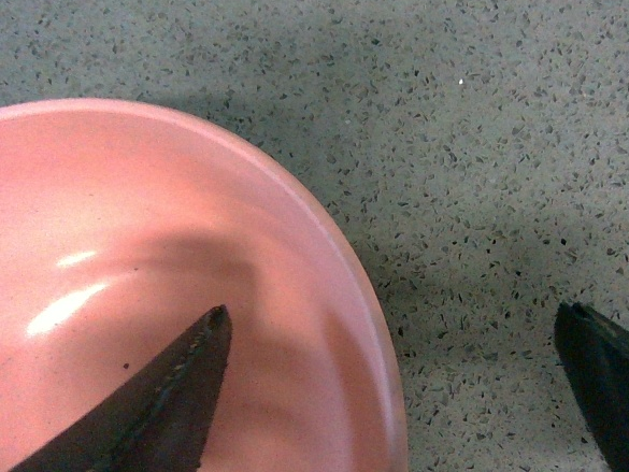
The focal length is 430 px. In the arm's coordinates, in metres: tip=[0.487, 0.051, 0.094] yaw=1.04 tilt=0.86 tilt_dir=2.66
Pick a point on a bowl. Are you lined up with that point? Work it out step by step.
Bowl: pixel (146, 218)
Where the gripper would land if it went straight down: (378, 315)
Error right in the image ~ -0.067 m
Error up in the image ~ 0.029 m
Image right, in the arm's axes = (cos(yaw), sin(yaw)) = (cos(1.04), sin(1.04)) = (0.506, 0.862)
Image up, in the arm's axes = (-sin(yaw), cos(yaw)) = (-0.862, 0.506)
Move = error right * image right + error up * image up = -0.067 * (0.506, 0.862) + 0.029 * (-0.862, 0.506) = (-0.059, -0.043) m
Goal = tip + move = (0.487, 0.051) + (-0.059, -0.043) = (0.428, 0.008) m
Distance to move = sqrt((-0.059)**2 + (-0.043)**2) = 0.073 m
Lined up (within 0.02 m)? 0.073 >= 0.02, so no
